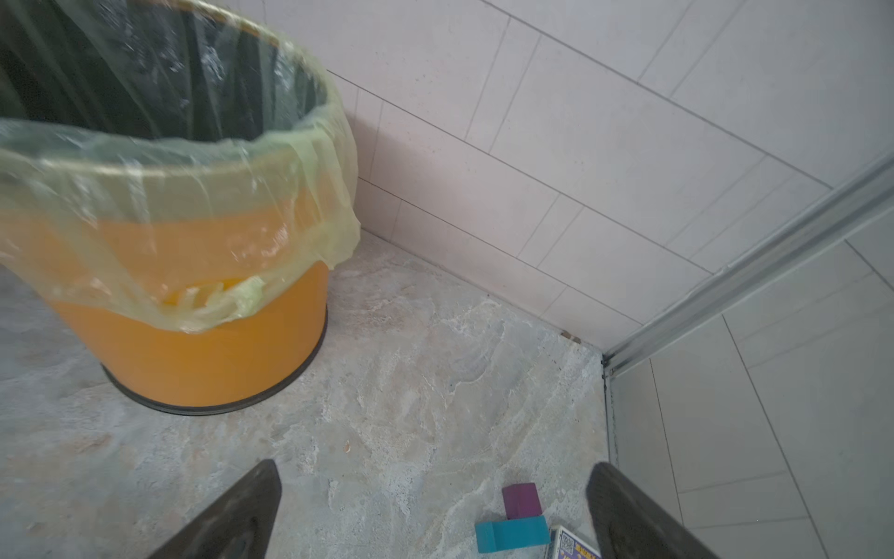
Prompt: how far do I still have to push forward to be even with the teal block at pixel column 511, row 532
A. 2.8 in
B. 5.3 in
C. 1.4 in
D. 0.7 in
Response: B

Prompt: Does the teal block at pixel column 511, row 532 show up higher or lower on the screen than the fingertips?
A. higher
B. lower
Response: B

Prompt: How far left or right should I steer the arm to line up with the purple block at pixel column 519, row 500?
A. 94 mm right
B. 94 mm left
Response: A

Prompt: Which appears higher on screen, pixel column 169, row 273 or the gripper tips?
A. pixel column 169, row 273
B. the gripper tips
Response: A

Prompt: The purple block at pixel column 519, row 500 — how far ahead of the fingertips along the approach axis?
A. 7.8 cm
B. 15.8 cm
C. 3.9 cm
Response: B

